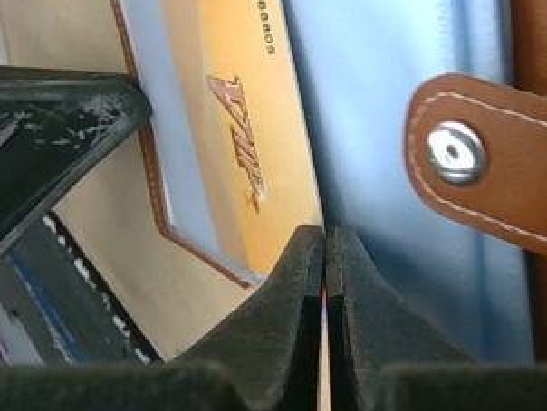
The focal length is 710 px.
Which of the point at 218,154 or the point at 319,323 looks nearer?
the point at 319,323

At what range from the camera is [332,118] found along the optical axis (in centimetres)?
14.0

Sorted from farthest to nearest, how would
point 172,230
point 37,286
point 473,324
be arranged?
point 37,286
point 172,230
point 473,324

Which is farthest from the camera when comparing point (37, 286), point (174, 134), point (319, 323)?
point (37, 286)

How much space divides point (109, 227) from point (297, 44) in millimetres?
170

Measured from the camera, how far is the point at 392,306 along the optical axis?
97mm

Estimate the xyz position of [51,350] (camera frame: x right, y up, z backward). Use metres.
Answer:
(-0.120, -0.078, -0.401)

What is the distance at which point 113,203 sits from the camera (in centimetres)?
27.8

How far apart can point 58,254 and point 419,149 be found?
27.3 centimetres

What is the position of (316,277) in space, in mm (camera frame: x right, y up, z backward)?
(7, -11, -112)

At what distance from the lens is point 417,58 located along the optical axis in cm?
11.5

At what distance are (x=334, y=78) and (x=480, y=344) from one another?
0.184ft

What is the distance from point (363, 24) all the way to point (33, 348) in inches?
14.58

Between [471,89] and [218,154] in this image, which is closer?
[471,89]

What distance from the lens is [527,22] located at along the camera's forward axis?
3.95 inches

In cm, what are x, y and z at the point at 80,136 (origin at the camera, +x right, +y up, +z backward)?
(-5.6, 2.0, -21.1)

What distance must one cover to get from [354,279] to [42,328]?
0.331 m

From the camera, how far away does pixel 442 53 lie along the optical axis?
110 millimetres

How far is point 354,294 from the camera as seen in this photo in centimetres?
10.2

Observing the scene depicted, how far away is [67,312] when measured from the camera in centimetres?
36.4

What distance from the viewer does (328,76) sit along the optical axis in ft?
0.444

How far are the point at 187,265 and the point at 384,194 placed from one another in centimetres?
11.7

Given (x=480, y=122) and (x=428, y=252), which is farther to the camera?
(x=428, y=252)
